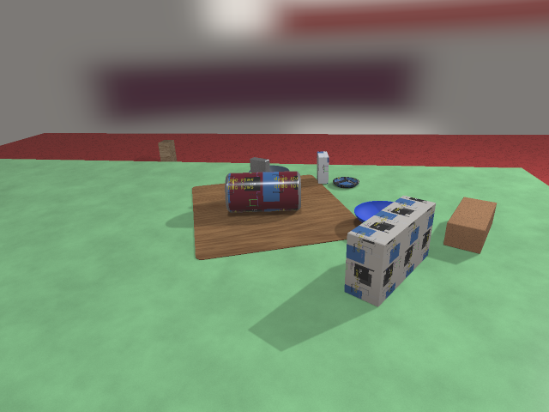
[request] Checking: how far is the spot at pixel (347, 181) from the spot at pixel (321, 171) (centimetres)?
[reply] 6 centimetres
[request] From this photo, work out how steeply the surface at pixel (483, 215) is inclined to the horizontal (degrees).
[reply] 0°
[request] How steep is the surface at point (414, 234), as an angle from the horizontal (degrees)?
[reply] 90°
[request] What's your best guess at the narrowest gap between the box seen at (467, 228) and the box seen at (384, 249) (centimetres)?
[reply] 4 centimetres
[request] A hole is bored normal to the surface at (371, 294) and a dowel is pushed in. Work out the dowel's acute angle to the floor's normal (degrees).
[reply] 90°
